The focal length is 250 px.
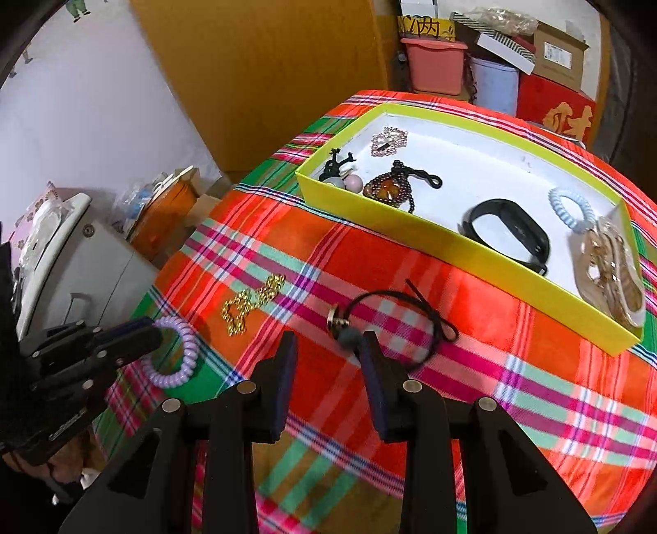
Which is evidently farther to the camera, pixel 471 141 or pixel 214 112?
pixel 214 112

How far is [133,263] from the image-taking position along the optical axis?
0.38 meters

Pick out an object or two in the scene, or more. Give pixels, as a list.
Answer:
- yellow box (427,28)
- red box (554,104)
- black cord bracelet (393,316)

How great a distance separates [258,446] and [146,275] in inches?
17.28

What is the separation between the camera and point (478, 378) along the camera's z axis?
0.356ft

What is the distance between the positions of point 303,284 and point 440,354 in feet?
0.31

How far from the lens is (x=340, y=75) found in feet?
1.73

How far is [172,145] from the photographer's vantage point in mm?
797

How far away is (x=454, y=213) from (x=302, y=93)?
692 mm

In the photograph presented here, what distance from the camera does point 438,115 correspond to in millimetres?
197

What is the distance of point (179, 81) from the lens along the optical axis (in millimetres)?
619

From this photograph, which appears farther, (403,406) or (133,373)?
(133,373)

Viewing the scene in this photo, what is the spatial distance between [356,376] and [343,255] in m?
0.08

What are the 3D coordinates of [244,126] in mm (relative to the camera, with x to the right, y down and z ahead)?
(-309, -555, 785)

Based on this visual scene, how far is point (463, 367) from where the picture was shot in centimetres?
11.4

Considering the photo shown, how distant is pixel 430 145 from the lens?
0.690 ft

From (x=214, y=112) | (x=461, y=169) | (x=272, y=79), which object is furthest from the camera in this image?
(x=214, y=112)

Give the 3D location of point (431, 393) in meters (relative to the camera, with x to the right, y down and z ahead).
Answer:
(0.035, 0.040, 0.073)
